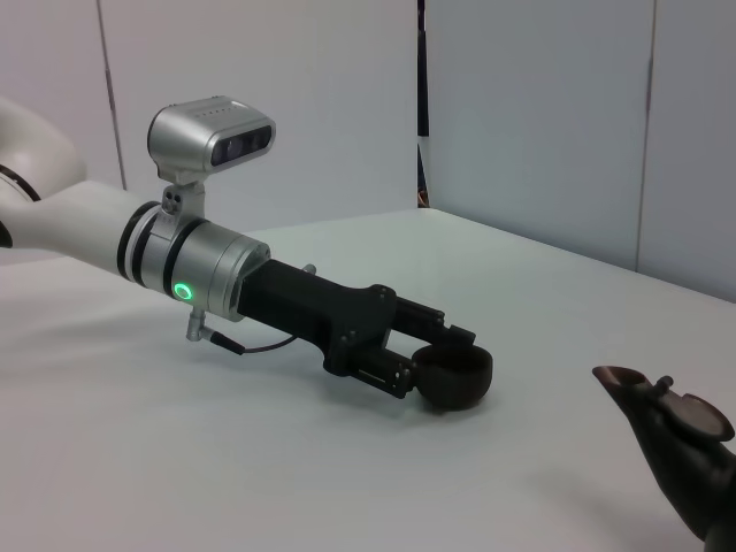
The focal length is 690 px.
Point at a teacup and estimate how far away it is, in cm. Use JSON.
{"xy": [453, 378], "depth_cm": 43.4}
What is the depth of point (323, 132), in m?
0.91
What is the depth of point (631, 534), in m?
0.33
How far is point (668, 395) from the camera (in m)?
0.28
